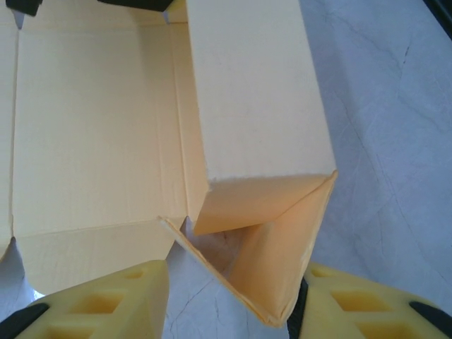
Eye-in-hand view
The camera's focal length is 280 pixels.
Would you need to slide right to line up with the box near (137, 121)? Write 1 for yes and 0 for no. 0
Let me know the depth of the box near (137, 121). Measure in mm. The distance between the camera and the box near (137, 121) comes out to 175 mm.
The box near (137, 121) relative to the end effector axis, up/down, as seen from the wrist camera? Measure in mm. Seen from the wrist camera, the box near (137, 121) sits off the gripper axis vertically, at 23 mm up.
